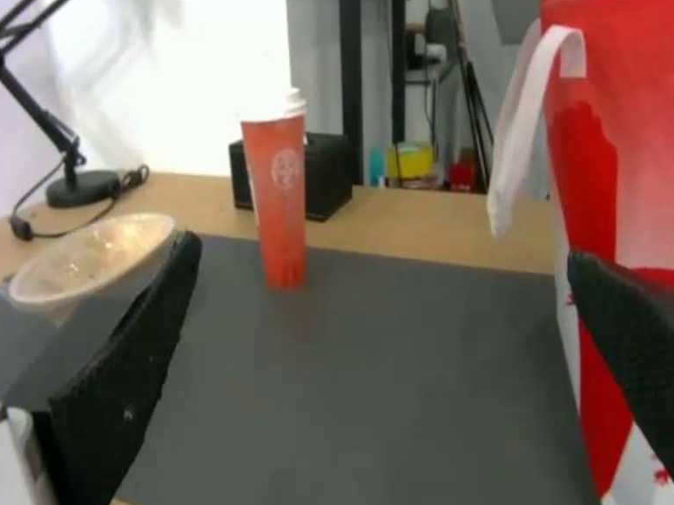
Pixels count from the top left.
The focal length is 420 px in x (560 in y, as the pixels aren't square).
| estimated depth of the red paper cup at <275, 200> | 52.9 cm |
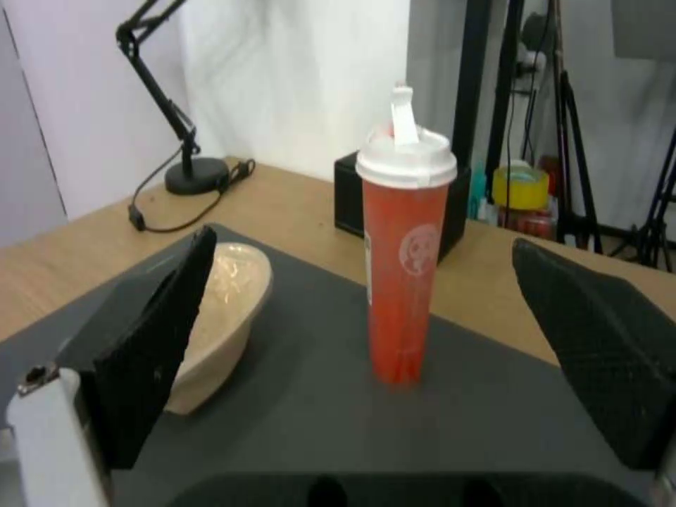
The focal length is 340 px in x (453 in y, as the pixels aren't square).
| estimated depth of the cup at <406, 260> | 29.8 cm |
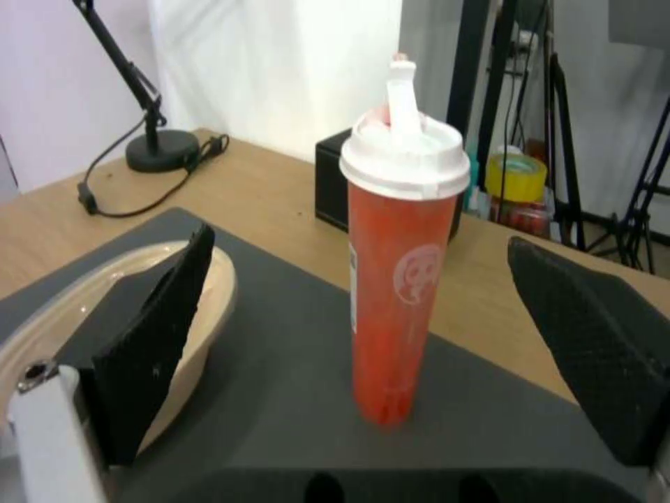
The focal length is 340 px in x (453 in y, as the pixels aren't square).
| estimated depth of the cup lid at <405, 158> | 20.4 cm |
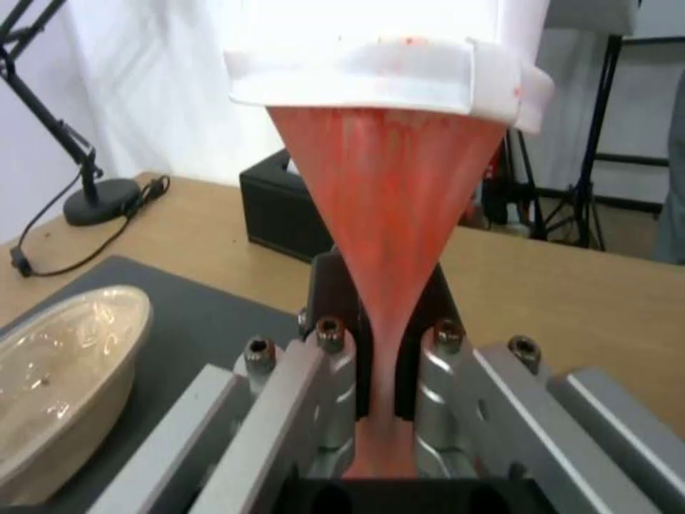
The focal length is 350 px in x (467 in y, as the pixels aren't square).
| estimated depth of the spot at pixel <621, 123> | 200.6 cm |
